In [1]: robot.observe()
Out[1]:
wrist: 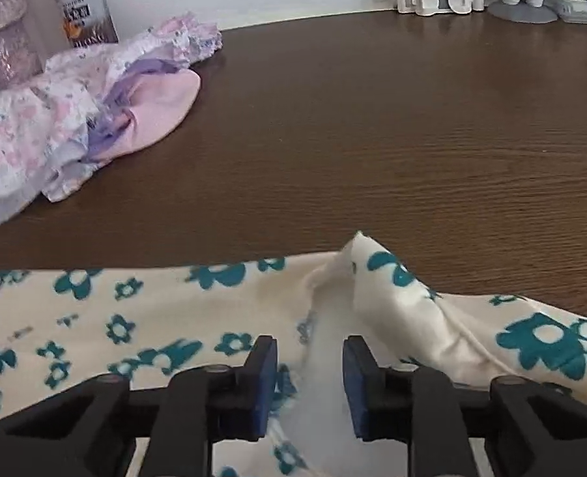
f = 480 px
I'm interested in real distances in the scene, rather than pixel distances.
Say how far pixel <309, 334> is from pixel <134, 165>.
About 212 millimeters
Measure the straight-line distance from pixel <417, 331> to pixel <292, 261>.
About 73 millimeters
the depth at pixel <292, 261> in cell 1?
About 210 millimeters
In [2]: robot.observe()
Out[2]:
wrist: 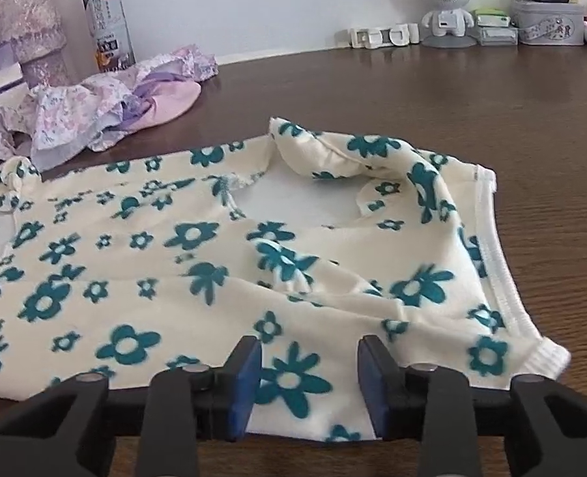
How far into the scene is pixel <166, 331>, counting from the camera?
About 203 millimeters
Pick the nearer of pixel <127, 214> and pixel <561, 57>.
Pixel <127, 214>
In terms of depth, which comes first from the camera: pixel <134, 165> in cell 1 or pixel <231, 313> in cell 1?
Pixel <231, 313> in cell 1
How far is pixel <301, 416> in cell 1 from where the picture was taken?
About 167 millimeters
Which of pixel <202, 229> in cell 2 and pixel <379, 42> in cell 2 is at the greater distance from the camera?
Pixel <379, 42> in cell 2
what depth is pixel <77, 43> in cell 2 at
About 755 millimeters
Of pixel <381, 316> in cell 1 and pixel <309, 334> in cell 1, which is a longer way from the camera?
Pixel <309, 334> in cell 1
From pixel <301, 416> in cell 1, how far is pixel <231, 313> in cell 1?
About 54 millimeters
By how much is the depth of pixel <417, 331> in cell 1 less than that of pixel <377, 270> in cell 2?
73 millimeters
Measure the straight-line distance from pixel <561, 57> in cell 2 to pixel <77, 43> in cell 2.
About 776 millimeters
